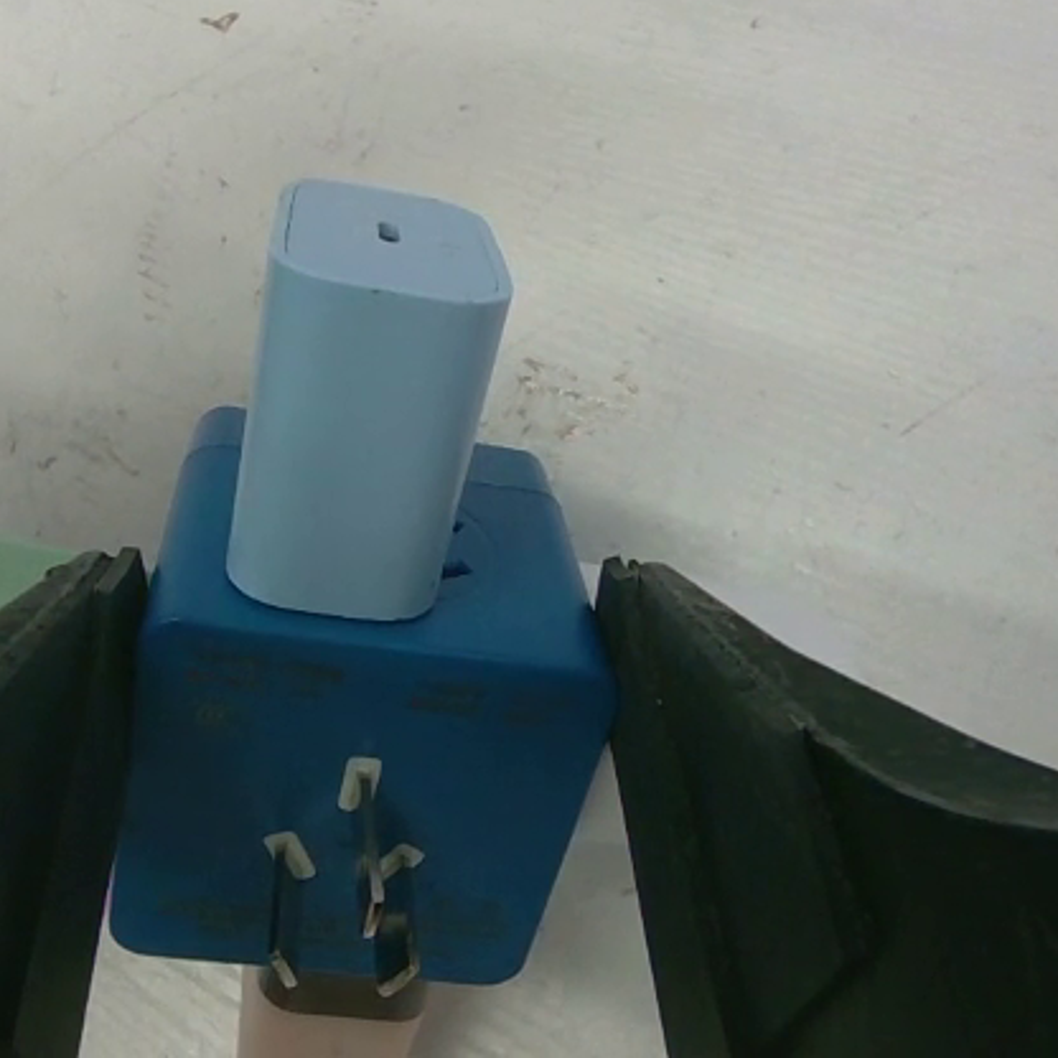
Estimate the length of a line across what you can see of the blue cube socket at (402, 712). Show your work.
Physical size ≈ 5.7 cm
Endpoints: (138, 673), (603, 742)
Size in pixels = √((603 - 138)² + (742 - 673)²) = 470 px
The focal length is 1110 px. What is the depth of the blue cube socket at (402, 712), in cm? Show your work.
Depth = focal length × physical size / size in pixels = 1110 × 5.7 / 470 = 13.5 cm
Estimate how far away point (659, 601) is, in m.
0.12
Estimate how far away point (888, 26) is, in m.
0.25
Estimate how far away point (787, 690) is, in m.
0.10
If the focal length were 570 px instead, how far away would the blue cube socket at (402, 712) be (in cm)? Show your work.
Depth = focal length × physical size / size in pixels = 570 × 5.7 / 470 = 6.9 cm
